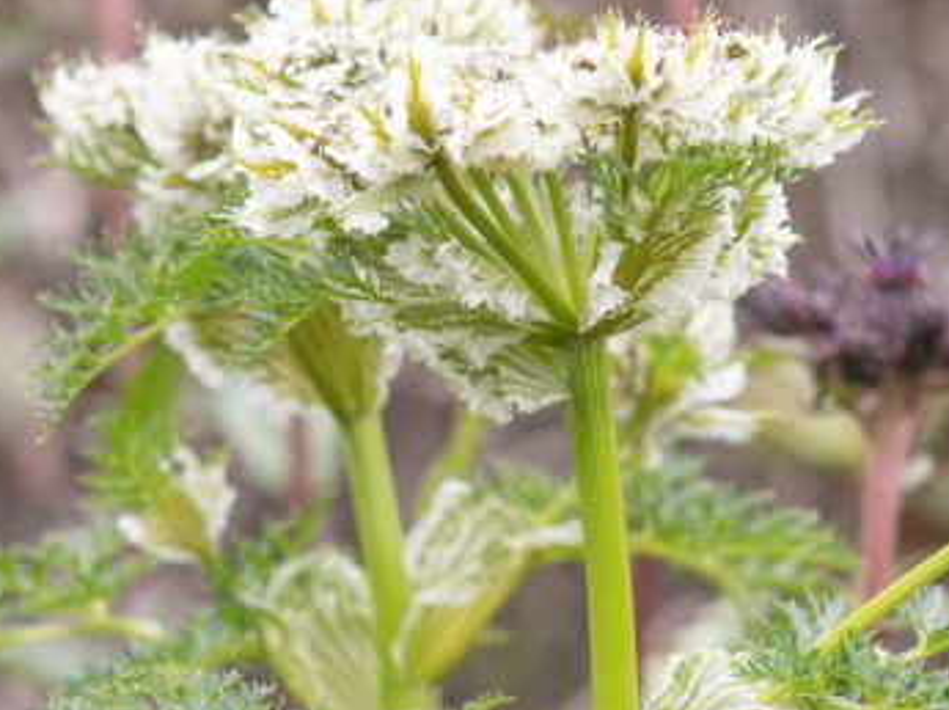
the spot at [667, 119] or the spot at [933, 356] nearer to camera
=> The spot at [667, 119] is closer.
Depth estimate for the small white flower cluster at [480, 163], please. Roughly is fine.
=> Depth: 357 mm.
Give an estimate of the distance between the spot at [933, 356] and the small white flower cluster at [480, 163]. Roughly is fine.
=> Just about 126 mm.
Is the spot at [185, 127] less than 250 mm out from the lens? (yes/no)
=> no
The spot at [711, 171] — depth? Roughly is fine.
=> Maybe 364 mm.
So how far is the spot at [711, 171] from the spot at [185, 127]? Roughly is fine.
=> 80 mm
